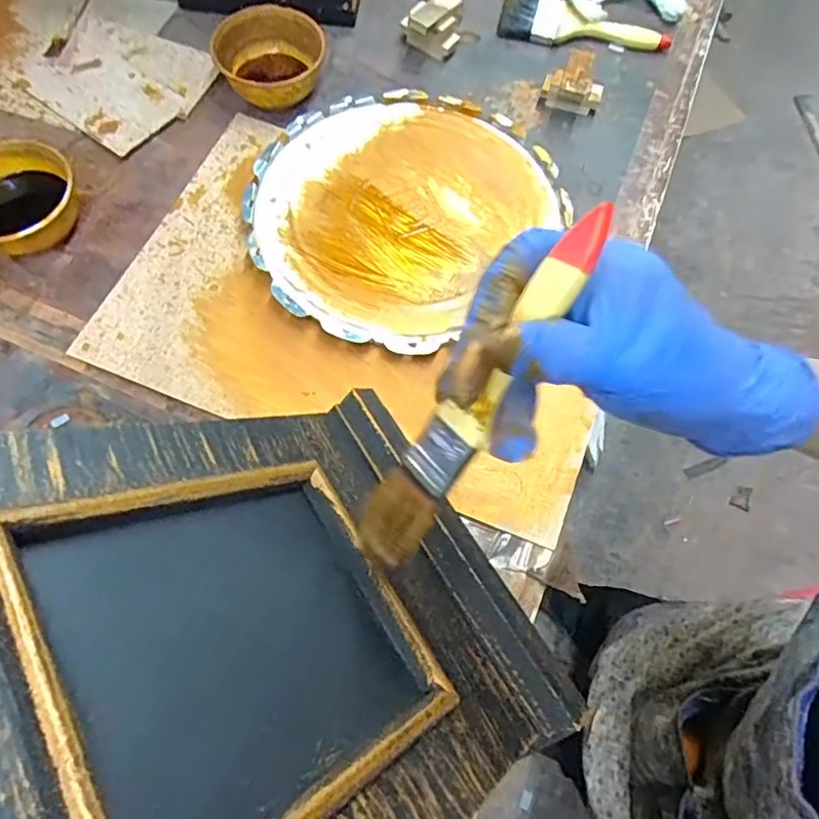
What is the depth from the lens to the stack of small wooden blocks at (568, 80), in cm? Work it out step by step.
Edges: (576, 49), (576, 114)
Physical span across the line of sight ~ 7.1 cm
Span in pixels = 114 - 49 = 65 px
Focal length ~ 580 px
Distance from the camera = focal length * physical span / span in pixels = 580 * 7.1 / 65 = 63.4 cm
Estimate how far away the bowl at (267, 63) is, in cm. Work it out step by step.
Edges: (209, 51), (326, 51)
Physical span across the line of sight ~ 12.4 cm
Span in pixels = 326 - 209 = 117 px
Distance from the camera = focal length * physical span / span in pixels = 580 * 12.4 / 117 = 61.5 cm
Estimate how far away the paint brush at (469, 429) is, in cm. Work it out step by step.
Edges: (606, 201), (370, 560)
Physical span across the line of sight ~ 16.1 cm
Span in pixels = sqrt((606 - 370)**2 + (560 - 201)**2) = 430 px
Distance from the camera = focal length * physical span / span in pixels = 580 * 16.1 / 430 = 21.7 cm
